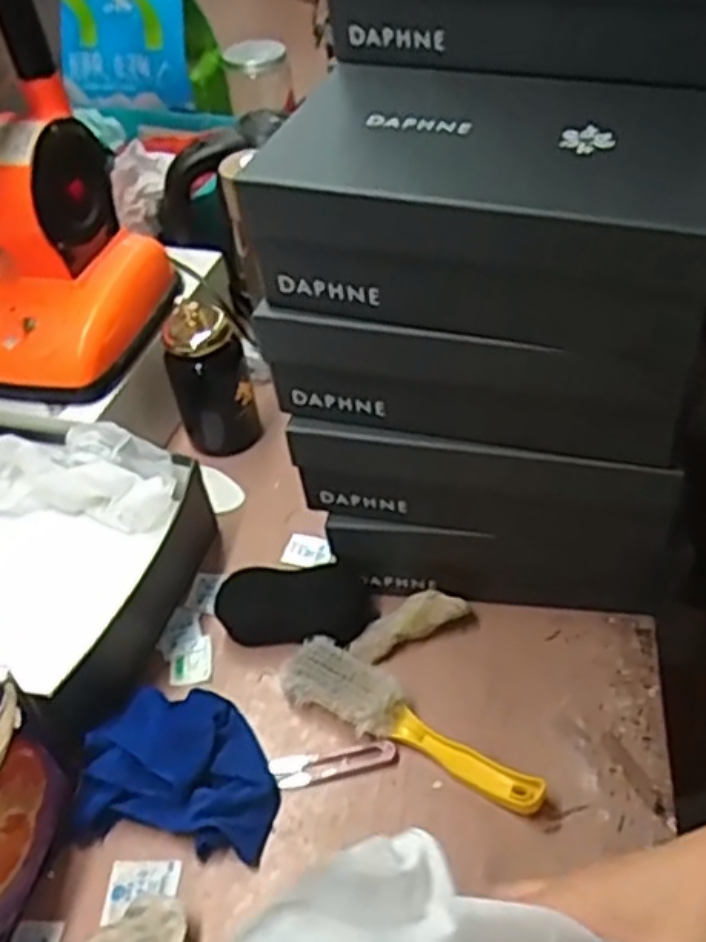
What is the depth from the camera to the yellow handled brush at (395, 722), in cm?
70.8
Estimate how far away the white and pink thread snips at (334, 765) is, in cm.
71.1
